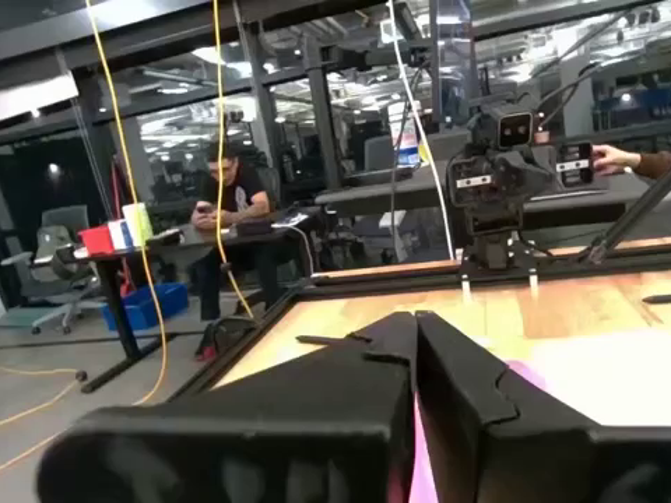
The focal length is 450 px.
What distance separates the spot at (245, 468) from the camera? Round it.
0.04 m
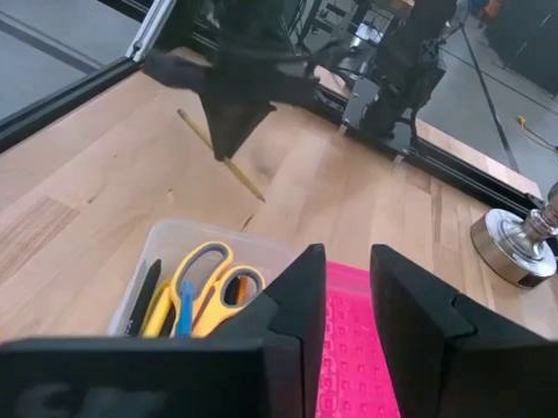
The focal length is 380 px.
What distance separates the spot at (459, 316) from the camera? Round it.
0.06 m
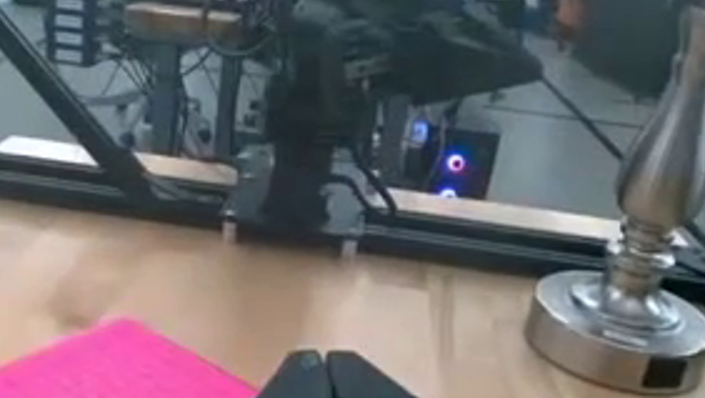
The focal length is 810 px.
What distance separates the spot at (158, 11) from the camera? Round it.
2.04 m
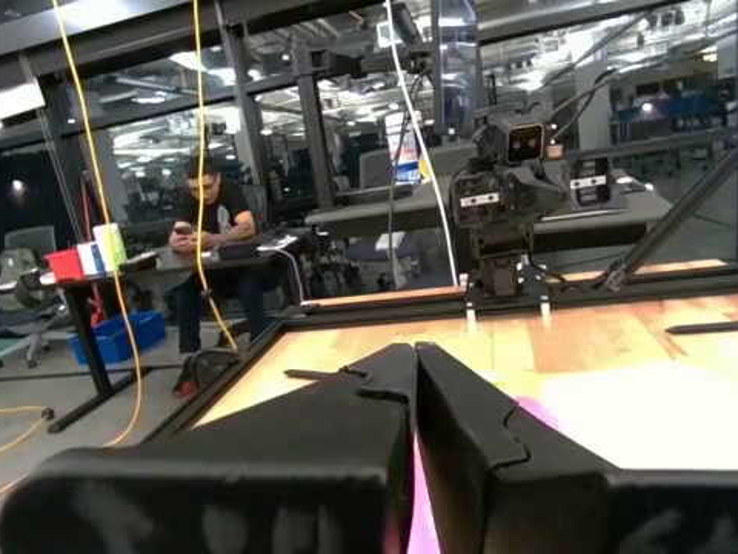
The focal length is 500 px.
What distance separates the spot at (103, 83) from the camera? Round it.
3.73 m
